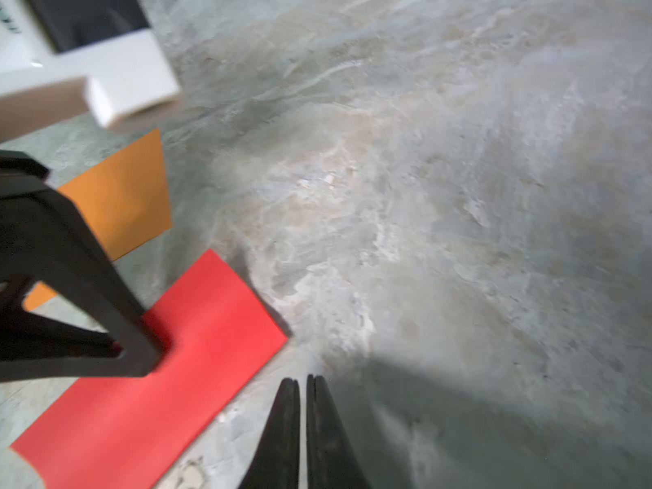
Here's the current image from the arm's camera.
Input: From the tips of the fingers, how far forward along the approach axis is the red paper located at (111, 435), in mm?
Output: 8 mm
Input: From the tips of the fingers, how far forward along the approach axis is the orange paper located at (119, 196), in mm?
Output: 134 mm
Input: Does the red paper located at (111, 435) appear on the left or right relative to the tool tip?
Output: left
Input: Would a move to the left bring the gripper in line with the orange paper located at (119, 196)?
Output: yes
